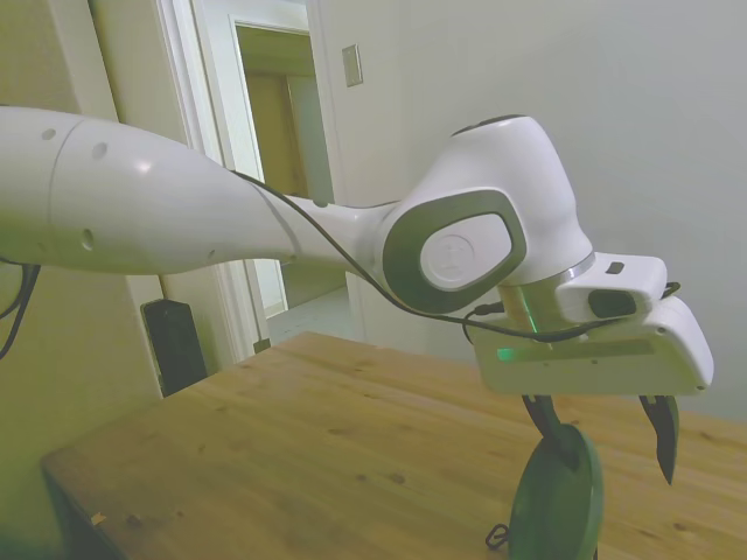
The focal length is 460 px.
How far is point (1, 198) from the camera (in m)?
0.286
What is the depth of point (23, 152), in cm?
28.7
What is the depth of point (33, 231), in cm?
29.6
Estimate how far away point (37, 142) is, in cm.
29.0
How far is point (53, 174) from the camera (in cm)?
28.7
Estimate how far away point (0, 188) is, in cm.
28.4
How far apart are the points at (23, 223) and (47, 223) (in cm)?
1.4
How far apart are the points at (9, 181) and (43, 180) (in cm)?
1.9
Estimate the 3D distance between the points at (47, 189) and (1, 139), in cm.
4.2
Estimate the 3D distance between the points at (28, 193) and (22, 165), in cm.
1.7
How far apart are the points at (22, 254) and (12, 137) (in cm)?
7.8
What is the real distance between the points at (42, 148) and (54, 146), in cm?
0.7
